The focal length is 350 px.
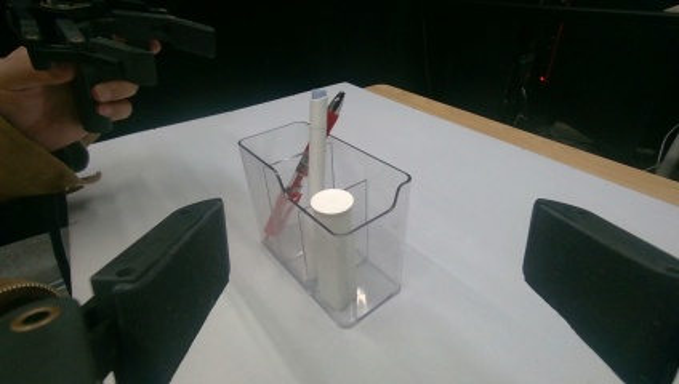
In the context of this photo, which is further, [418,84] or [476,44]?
[418,84]

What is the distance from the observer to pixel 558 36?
1.800 metres

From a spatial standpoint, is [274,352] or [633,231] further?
[633,231]

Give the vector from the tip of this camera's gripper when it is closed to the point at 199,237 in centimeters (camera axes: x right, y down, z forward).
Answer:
(-4.0, 0.4, -3.5)

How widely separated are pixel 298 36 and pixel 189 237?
1300 mm

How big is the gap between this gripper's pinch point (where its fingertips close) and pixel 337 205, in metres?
0.100

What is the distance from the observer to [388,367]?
220 mm

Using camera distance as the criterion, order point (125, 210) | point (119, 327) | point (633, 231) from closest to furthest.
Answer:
point (119, 327)
point (633, 231)
point (125, 210)

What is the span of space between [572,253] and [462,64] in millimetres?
1740

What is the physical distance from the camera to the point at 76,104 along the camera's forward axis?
11.93 inches

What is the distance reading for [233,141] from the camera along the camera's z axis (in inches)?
20.35

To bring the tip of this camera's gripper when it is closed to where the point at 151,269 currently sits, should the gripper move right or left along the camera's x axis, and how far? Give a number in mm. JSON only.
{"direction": "left", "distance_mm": 43}

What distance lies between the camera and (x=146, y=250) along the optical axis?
0.068 metres

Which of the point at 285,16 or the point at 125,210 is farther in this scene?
the point at 285,16

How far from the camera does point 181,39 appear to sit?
0.309m

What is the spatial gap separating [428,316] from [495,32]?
1590mm

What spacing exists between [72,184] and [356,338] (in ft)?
1.044

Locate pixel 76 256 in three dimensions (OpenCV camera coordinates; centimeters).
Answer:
(-23.9, 5.9, 31.3)

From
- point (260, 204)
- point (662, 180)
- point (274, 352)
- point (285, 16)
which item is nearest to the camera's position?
point (274, 352)

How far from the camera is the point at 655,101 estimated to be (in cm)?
145.3

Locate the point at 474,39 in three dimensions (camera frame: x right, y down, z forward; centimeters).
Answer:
(60.4, -68.1, 154.2)

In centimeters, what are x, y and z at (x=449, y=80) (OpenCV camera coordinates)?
(53.0, -53.6, 167.5)

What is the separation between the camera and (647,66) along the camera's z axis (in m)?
1.452

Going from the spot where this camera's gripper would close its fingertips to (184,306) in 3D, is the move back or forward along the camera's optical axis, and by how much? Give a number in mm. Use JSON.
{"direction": "back", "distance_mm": 40}

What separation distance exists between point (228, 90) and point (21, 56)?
93.1 cm

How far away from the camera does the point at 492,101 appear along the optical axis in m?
1.630

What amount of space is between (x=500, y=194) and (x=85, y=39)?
0.398 m
